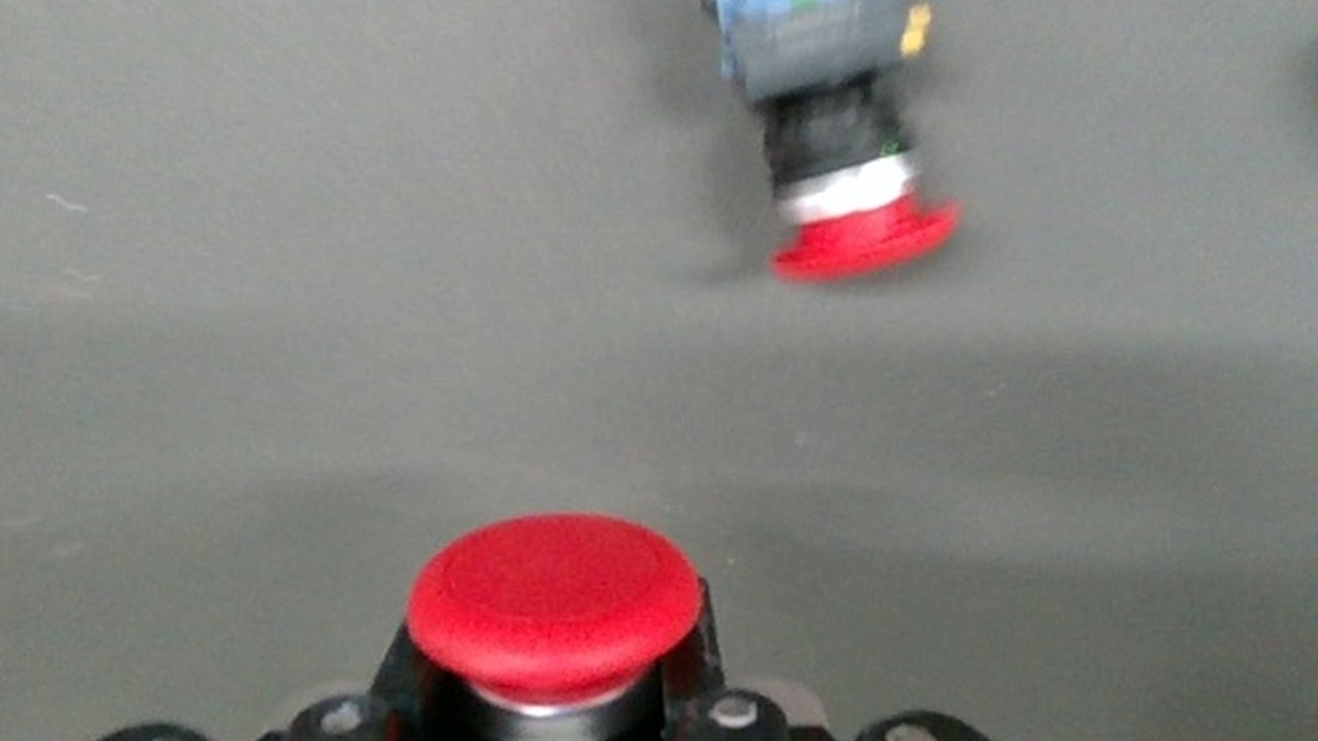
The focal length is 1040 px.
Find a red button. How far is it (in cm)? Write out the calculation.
Position in the image: (554, 608)
Opposite edges: (407, 608), (699, 608)
Apparent size = 699 − 407 = 292 px
Actual size ≈ 4.0 cm
Depth = focal length × actual size / apparent size = 1040 × 4.0 / 292 = 14.2 cm
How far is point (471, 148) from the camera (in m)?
0.235
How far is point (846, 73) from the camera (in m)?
0.202
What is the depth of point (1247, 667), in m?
0.252
